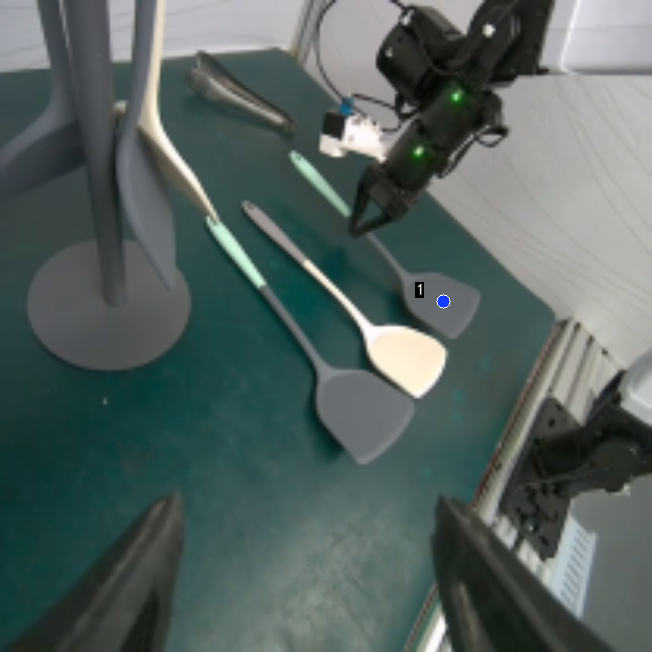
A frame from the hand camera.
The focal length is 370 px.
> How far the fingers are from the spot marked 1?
Approximately 44.7 cm.
